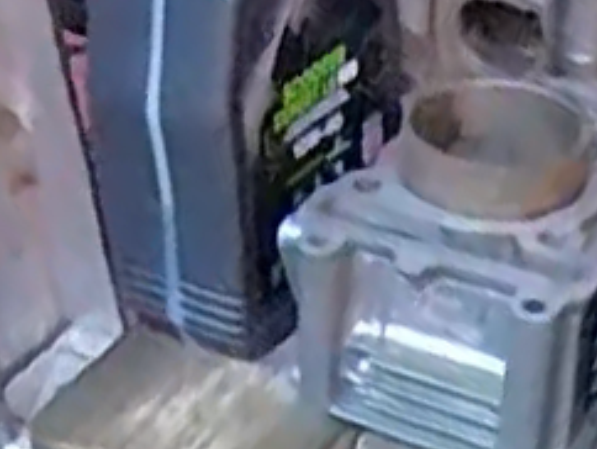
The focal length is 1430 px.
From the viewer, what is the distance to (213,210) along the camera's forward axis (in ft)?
1.598

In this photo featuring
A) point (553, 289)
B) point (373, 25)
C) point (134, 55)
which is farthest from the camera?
point (373, 25)

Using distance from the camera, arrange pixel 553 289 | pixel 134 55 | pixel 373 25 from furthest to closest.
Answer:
pixel 373 25 → pixel 134 55 → pixel 553 289

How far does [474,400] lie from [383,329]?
0.038m

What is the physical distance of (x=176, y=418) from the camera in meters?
0.495

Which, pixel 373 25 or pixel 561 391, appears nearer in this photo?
pixel 561 391

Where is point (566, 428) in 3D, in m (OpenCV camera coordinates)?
(0.087, 0.066, 0.464)

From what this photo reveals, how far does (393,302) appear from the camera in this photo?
471 millimetres

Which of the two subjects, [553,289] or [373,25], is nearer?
[553,289]

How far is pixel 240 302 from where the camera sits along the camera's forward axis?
50.6 cm

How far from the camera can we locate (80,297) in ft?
1.947

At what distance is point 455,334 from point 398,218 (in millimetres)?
42

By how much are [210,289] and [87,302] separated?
108 mm

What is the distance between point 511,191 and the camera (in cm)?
46.7

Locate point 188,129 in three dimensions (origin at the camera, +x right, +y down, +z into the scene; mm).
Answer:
(-36, -31, 473)

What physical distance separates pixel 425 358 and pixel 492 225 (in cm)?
5.0

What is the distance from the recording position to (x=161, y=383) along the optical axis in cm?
51.2

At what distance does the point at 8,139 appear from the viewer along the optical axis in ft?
1.721

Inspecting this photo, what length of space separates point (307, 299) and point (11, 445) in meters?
0.131

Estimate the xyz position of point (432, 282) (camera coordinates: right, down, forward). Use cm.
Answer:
(4.3, 1.9, 46.0)

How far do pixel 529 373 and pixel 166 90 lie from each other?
0.483ft

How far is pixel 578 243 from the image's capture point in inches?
18.18
